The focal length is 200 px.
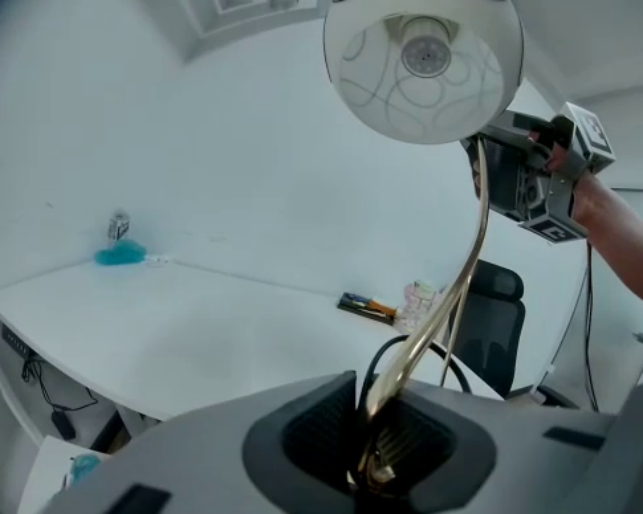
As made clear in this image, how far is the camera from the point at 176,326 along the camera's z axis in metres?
0.370

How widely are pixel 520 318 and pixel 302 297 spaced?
3.704ft

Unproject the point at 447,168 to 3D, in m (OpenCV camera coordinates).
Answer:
(0.545, -0.411, 0.750)

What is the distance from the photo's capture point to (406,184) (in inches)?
29.70

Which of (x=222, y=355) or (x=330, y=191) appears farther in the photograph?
(x=330, y=191)

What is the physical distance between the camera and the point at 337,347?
437mm

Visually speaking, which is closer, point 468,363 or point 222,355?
point 222,355

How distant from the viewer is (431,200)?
77.0 centimetres

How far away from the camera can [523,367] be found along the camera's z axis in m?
1.031

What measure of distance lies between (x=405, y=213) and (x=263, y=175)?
1.881 feet

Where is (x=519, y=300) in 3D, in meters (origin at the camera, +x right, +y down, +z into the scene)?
(1.041, 0.216, 0.735)

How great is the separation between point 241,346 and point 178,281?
390 millimetres

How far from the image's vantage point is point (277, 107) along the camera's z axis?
68.6 cm

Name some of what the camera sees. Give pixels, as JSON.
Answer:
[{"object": "stem", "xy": [468, 266]}, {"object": "globe", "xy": [422, 45]}]

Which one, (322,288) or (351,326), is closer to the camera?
(351,326)

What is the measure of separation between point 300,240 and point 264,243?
0.443 feet

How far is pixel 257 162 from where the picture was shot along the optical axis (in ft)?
2.348

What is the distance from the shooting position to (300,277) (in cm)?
78.9
